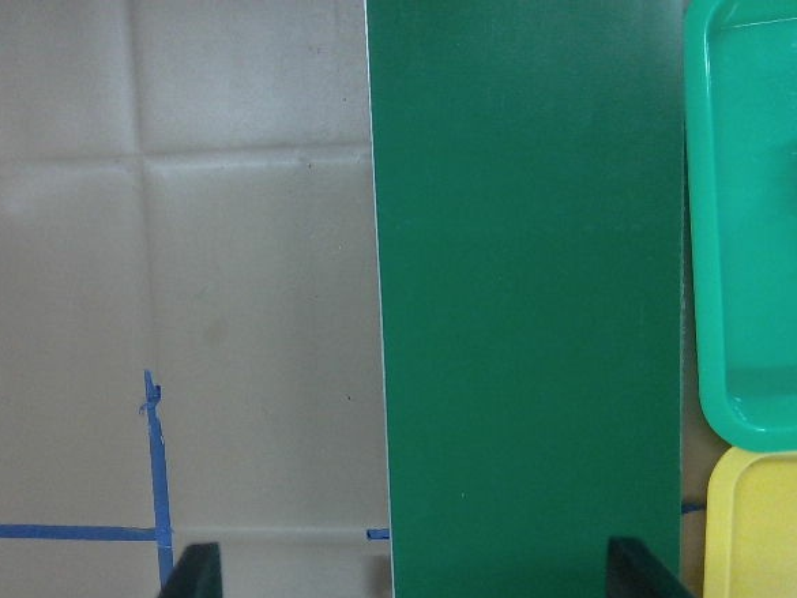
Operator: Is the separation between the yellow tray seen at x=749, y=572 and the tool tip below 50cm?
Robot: Yep.
